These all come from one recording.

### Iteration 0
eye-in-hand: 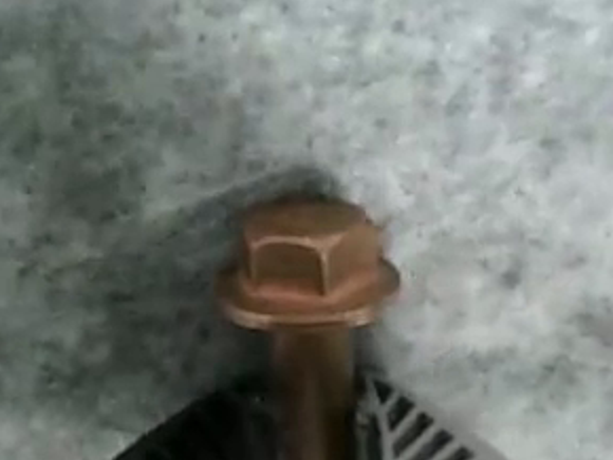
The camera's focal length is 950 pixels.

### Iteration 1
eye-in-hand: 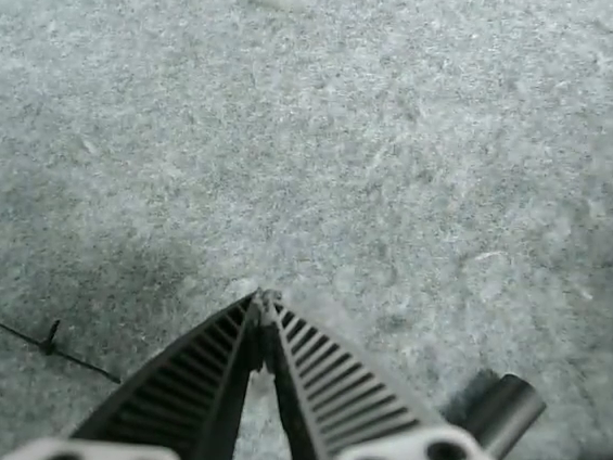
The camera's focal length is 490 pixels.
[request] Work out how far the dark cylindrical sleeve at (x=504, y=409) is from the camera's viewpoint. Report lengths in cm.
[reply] 18.0 centimeters
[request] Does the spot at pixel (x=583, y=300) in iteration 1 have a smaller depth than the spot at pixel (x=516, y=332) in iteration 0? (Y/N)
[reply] N
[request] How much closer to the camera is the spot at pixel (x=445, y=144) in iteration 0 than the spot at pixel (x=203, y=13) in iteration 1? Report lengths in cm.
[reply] 15.8 centimeters
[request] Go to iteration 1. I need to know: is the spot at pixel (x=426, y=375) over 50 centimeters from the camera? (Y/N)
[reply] N
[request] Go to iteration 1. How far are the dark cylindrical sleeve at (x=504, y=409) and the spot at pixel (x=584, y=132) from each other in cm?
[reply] 14.5 centimeters
